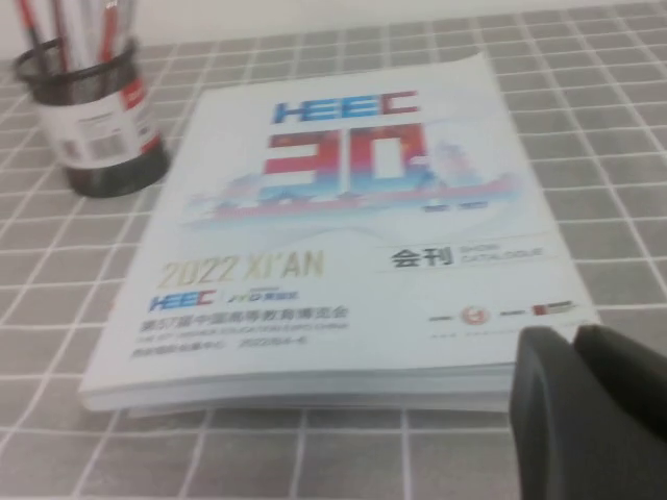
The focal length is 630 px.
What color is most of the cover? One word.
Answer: White
how far behind pixel (x=277, y=304), depth-wise, is pixel (x=91, y=64)?
Answer: Roughly 19.3 cm.
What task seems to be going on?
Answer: The gripper seems to be near the catalogue, perhaps to pick it up or having just put it down.
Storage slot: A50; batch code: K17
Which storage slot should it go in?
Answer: Slot A50
What's the camera's distance to pixel (x=448, y=240)?
Answer: Roughly 30.6 cm.
Guess how far pixel (x=443, y=470) is from the lens.
Answer: Roughly 27.1 cm.
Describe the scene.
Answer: A thick, mostly white HEEC show catalogue lies on a grey tiled surface. A dark cup with a pale label holds several thin sticks or pens at the upper left. A dark shape, probably part of the gripper, is at the lower right.
